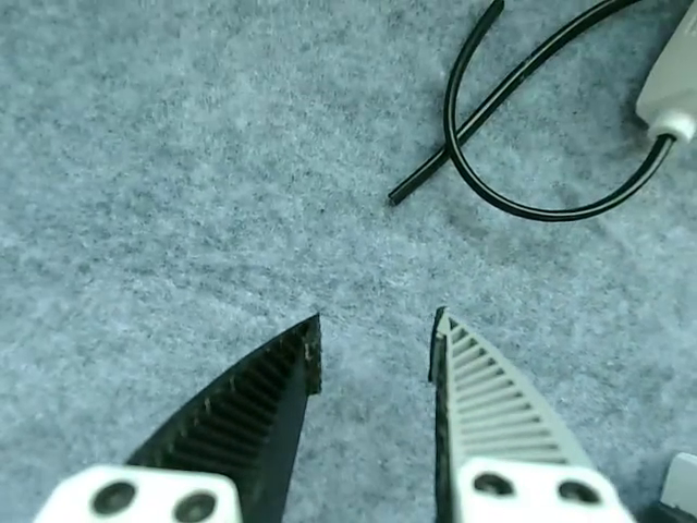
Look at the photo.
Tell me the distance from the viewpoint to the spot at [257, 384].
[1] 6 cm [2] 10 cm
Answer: 2
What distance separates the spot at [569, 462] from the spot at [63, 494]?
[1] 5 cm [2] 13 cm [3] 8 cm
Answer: 3
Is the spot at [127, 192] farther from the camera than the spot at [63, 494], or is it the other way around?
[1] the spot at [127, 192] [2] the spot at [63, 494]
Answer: 1
